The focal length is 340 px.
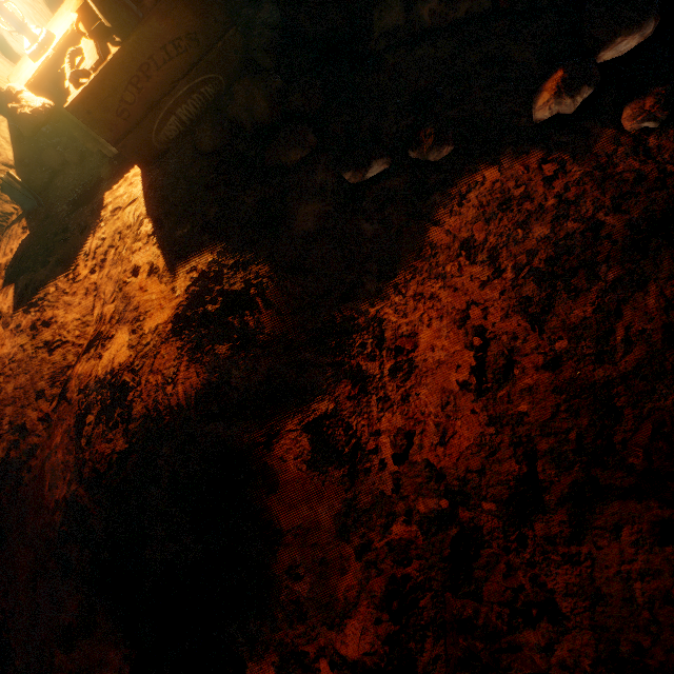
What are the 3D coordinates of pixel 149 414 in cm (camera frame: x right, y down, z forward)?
(-82, 34, 146)

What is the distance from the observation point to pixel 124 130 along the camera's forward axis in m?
2.14

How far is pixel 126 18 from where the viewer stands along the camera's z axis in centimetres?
185

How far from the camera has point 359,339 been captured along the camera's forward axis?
4.51 ft

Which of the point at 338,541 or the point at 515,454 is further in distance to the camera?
the point at 338,541

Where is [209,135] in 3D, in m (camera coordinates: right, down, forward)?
(-0.74, -1.16, 1.94)

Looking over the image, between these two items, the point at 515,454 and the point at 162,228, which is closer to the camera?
the point at 515,454

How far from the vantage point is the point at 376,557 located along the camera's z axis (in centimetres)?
111

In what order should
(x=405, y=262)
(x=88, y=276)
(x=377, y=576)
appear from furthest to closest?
(x=88, y=276), (x=405, y=262), (x=377, y=576)

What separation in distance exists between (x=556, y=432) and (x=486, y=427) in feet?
0.65

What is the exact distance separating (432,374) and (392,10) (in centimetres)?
177

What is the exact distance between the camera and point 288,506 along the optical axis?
1259mm

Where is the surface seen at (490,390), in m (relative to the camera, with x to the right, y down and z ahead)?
(0.51, 0.18, 1.12)

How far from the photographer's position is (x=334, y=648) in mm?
1085

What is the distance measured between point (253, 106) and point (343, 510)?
1.96 m

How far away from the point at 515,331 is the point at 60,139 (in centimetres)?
439

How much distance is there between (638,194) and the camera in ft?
3.66

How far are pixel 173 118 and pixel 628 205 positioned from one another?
252 cm

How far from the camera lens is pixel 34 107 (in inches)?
87.0

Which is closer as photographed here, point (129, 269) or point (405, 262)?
point (405, 262)

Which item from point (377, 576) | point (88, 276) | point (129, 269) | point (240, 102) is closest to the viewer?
point (377, 576)

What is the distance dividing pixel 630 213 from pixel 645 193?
82 millimetres

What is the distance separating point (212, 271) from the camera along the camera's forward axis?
1597mm
